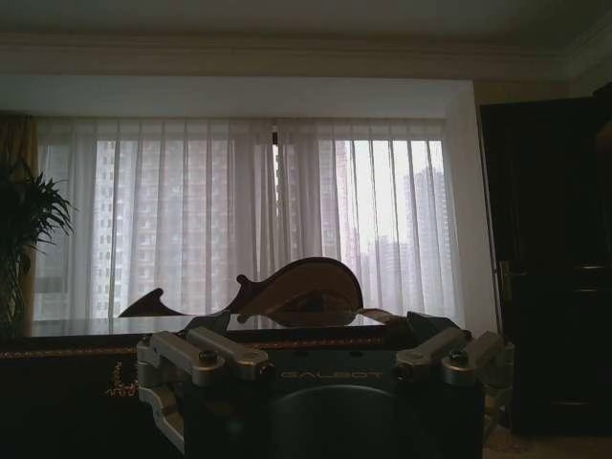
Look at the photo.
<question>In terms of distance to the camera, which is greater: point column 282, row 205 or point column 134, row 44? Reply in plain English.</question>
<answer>It's point column 282, row 205.</answer>
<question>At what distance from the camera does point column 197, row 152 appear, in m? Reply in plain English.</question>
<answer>The camera is 3.17 m from point column 197, row 152.</answer>
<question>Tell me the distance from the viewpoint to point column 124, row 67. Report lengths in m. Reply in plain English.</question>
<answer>It's about 2.30 m away.</answer>
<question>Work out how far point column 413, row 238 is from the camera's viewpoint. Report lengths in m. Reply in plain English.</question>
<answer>Close to 3.22 m.</answer>
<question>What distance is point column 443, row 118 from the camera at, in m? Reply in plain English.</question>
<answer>3.17 m or so.</answer>
